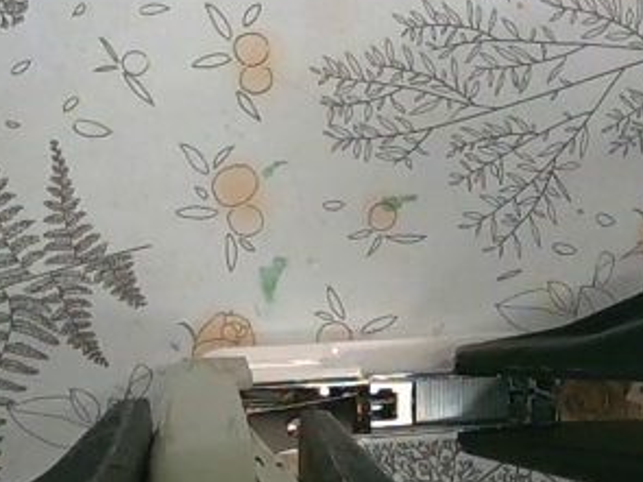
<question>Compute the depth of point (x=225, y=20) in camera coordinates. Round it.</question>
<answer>23 cm</answer>
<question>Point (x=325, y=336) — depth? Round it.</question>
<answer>24 cm</answer>
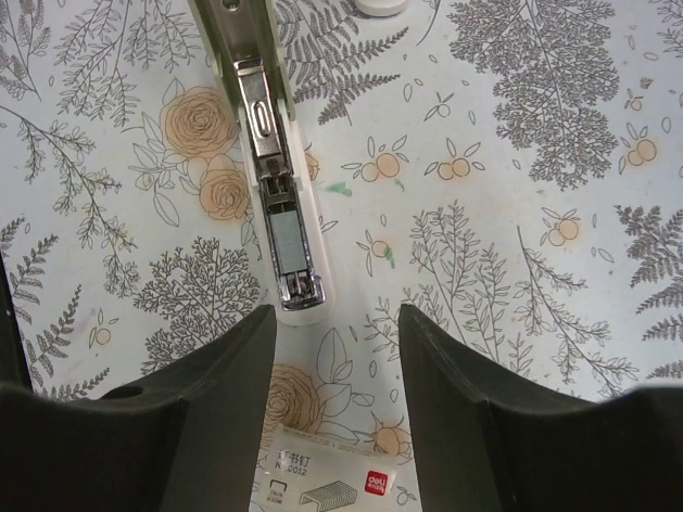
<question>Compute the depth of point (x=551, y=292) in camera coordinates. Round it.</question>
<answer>20 cm</answer>
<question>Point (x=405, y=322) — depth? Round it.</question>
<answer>13 cm</answer>
